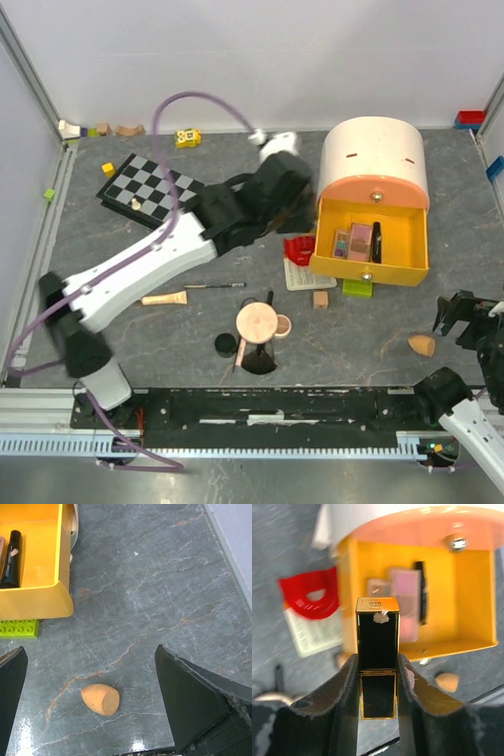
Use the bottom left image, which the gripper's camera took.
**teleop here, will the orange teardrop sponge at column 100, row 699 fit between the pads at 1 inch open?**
No

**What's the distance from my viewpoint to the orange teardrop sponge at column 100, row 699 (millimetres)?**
314 millimetres

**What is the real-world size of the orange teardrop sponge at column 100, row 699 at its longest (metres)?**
0.057 metres

